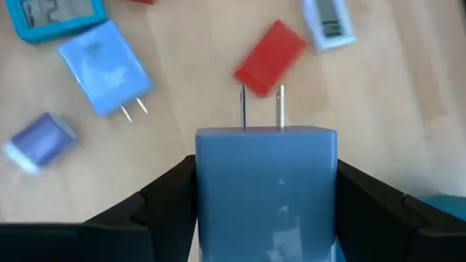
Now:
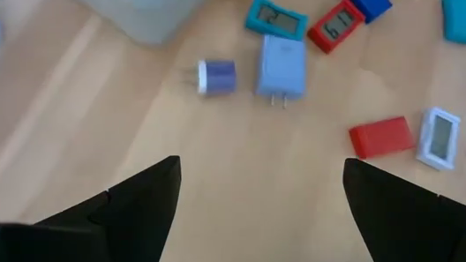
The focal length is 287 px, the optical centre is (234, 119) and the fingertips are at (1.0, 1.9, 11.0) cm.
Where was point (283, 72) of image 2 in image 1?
[111, 79]
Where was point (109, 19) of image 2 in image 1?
out of view
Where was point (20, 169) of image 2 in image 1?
out of view
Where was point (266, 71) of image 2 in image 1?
[90, 93]
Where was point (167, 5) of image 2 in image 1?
out of view
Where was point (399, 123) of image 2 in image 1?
[279, 30]
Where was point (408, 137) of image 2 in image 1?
[295, 40]
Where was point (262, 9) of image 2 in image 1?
[30, 7]
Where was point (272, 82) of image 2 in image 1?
[106, 101]
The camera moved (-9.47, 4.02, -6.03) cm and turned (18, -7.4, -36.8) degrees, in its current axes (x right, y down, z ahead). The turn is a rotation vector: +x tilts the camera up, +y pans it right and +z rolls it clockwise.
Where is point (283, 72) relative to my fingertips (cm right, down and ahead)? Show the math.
Same point in image 1: (111, 79)
Lens distortion: small
Corrected for the turn = (111, 79) rotated by (-18, 7.4, 36.8) degrees = (171, 113)
Shift in x = 171 − 283 = -112 px
Pixels from centre = 171 − 234 = -63 px
Depth = (focal length × move right − pixels from centre × move ahead) / shift = (287 × (-9.47) − (-63) × (-6.03)) / (-112) = (-2717.89 − 379.89) / (-112) = -3097.78 / (-112) = 27.7 cm
Right of the camera = (x − centre x) × depth / focal length = (283 − 234) × 27.7 / 287 = 4.7 cm
Down from the camera = (y − centre y) × depth / focal length = (72 − 119) × 27.7 / 287 = -4.5 cm
From the fingertips = (right, down, depth) − fingertips = (4.7, -4.5, 27.7) − (1.0, 1.9, 11.0) = (3.7, -6.4, 16.7) cm
Between the fingers? no
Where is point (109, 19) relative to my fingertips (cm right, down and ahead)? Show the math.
Same point in image 1: out of view, so can't triangulate
Depth ≈ 27.8 cm
Right of the camera = (x − centre x) × depth / focal length = (109 − 234) × 27.8 / 287 = -12.1 cm
Down from the camera = (y − centre y) × depth / focal length = (19 − 119) × 27.8 / 287 = -9.7 cm
From the fingertips = (right, down, depth) − fingertips = (-12.1, -9.7, 27.8) − (1.0, 1.9, 11.0) = (-13.1, -11.6, 16.8) cm
Between the fingers? no
